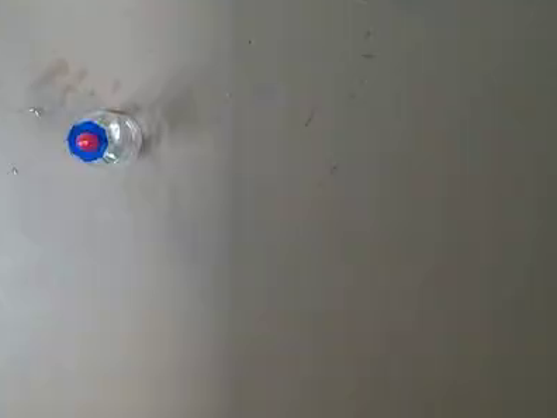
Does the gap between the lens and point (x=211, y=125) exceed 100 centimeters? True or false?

False

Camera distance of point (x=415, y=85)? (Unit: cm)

About 58 centimeters.

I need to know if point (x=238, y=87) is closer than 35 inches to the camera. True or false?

True

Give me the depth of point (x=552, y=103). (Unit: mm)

The depth is 588 millimeters.

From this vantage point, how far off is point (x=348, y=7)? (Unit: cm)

The camera is 57 centimeters from point (x=348, y=7).

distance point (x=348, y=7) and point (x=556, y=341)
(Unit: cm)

Estimated: 42 centimeters.

